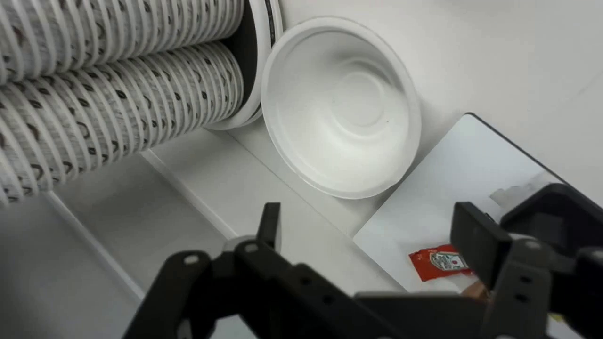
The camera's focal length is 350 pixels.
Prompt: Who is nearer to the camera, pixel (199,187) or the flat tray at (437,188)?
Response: flat tray at (437,188)

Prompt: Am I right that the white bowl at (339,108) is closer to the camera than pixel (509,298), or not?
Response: nope

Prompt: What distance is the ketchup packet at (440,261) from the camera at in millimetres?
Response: 342

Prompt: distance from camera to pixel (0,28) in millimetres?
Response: 204

